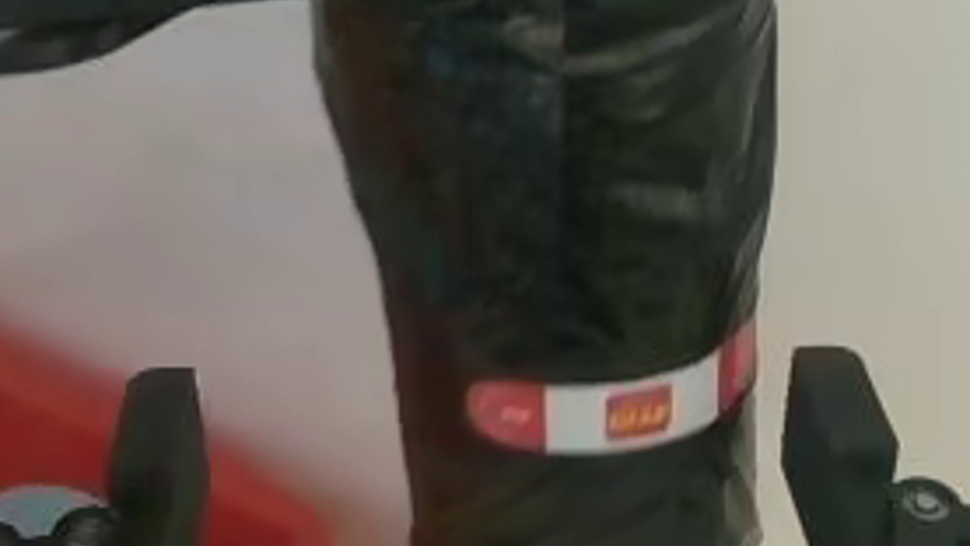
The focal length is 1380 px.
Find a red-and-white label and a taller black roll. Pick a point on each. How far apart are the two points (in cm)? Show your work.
Red-and-white label: at (569, 421), depth ~ 15.2 cm
Taller black roll: at (555, 134), depth ~ 13.0 cm
Gap across the image ~ 3.2 cm
Depth gap = 15.2 - 13.0 = 2.2 cm
Distance = sqrt(gap across the image**2 + depth gap**2) = sqrt(3.2**2 + 2.2**2) = 3.9 cm
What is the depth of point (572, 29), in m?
0.123
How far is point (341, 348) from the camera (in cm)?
39.0
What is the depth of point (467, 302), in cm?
14.6
